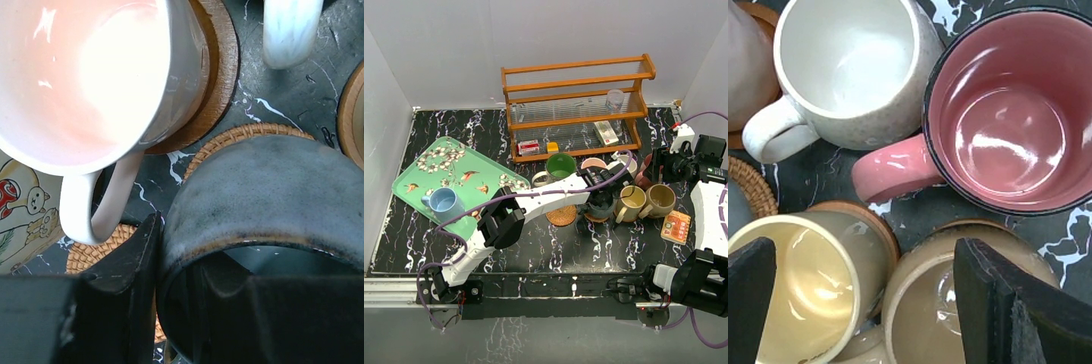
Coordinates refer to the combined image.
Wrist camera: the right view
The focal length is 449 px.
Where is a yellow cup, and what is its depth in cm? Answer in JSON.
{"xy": [803, 293], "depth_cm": 31.6}
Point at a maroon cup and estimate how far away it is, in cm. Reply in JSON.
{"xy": [1035, 107], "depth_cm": 28.7}
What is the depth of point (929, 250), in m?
0.23
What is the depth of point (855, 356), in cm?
24.2
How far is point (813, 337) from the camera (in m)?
0.27
